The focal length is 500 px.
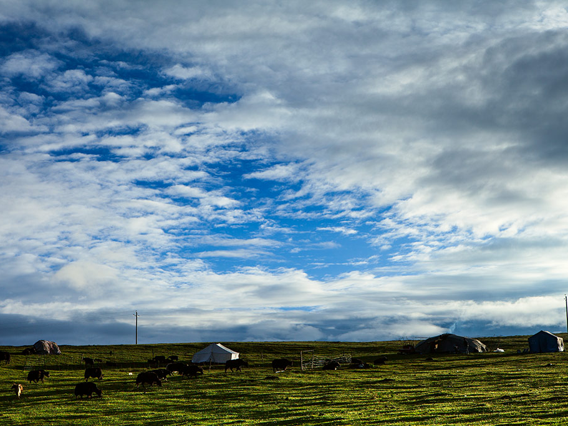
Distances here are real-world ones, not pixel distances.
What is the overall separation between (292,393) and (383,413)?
44.9 ft

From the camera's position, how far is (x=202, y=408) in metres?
31.7

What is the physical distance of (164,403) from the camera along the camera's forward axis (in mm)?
34745

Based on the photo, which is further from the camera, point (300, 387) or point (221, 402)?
point (300, 387)

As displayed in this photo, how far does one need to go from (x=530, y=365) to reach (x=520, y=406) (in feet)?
135

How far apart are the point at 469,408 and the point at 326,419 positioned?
7.34 metres

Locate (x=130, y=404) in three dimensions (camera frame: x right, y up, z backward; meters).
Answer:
(-10.71, -13.38, -34.85)

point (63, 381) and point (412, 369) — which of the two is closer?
point (63, 381)

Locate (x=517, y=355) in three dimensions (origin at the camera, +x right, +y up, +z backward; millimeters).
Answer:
(37032, -22648, -80804)

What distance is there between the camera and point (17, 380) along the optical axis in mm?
53276

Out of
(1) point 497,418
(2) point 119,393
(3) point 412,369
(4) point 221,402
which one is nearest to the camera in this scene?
(1) point 497,418

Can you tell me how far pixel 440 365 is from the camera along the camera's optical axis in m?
70.0

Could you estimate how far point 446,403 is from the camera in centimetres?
2837

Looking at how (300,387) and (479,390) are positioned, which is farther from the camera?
(300,387)

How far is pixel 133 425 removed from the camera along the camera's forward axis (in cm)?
2563

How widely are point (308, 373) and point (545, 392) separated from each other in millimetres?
32608

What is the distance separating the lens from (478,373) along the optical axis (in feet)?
167

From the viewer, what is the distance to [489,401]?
27762mm

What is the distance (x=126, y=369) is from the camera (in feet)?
228

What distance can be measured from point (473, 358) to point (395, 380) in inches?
1515

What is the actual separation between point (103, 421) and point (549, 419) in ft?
71.5

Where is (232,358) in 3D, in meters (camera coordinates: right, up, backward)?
(-7.86, -22.42, -76.95)

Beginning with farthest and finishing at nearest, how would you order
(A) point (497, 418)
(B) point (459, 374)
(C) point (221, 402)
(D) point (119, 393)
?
(B) point (459, 374), (D) point (119, 393), (C) point (221, 402), (A) point (497, 418)
